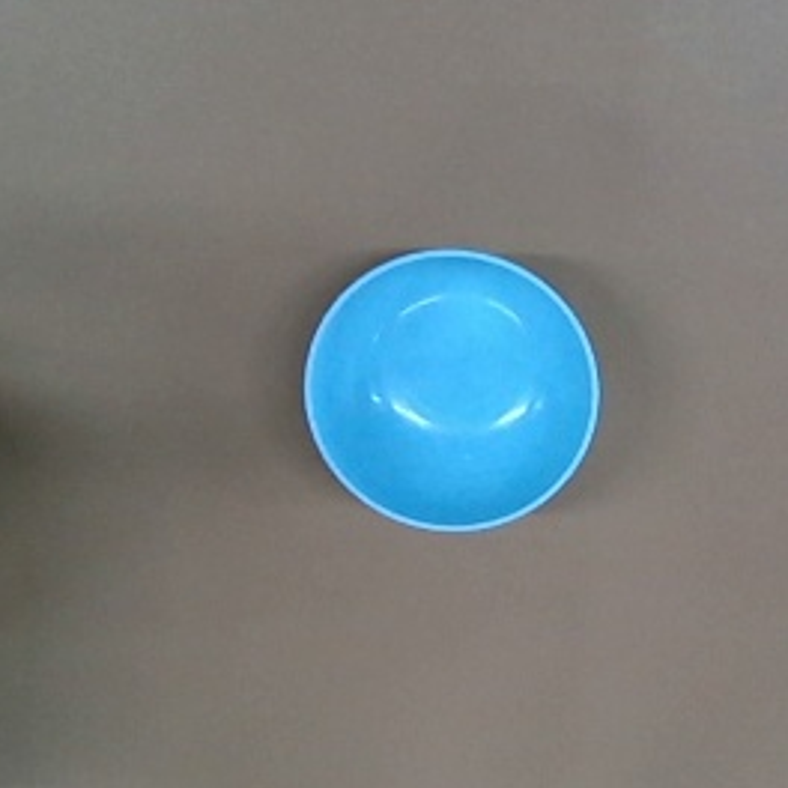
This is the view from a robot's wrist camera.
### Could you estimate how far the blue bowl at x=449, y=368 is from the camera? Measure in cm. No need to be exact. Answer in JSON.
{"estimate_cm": 57}

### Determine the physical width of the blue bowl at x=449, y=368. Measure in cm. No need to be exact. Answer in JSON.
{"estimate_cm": 14}

